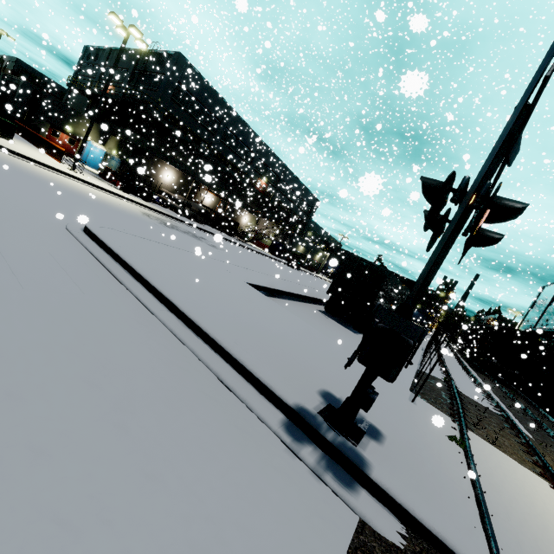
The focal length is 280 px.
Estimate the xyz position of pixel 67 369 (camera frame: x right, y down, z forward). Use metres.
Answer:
(-2.31, 1.02, 3.06)

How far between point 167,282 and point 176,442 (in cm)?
438

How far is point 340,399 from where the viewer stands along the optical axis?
5117 millimetres

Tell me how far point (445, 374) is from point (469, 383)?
283 cm

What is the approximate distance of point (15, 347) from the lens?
118 inches

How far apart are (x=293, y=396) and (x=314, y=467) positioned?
105cm

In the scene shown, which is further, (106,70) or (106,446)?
(106,70)

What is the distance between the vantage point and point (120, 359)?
3652mm

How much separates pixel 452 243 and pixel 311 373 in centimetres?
348

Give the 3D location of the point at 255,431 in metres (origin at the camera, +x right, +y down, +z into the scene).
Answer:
(-0.28, 2.01, 3.60)

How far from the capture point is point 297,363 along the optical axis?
228 inches

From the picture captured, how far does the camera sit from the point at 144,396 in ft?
10.6

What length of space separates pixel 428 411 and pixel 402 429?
2.37m

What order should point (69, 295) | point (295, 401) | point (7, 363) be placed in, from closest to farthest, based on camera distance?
point (7, 363), point (295, 401), point (69, 295)

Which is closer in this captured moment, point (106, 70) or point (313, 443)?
point (313, 443)

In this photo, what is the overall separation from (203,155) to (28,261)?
35.0m

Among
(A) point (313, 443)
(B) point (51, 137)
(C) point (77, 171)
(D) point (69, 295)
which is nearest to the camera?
(A) point (313, 443)

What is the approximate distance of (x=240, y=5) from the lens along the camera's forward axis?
3785mm

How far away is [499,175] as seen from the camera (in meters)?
3.88

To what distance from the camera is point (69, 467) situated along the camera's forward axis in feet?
7.12

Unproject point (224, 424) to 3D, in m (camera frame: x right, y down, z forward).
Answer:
(-0.65, 1.83, 3.43)

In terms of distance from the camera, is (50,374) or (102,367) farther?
(102,367)

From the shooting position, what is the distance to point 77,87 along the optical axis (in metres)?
32.8
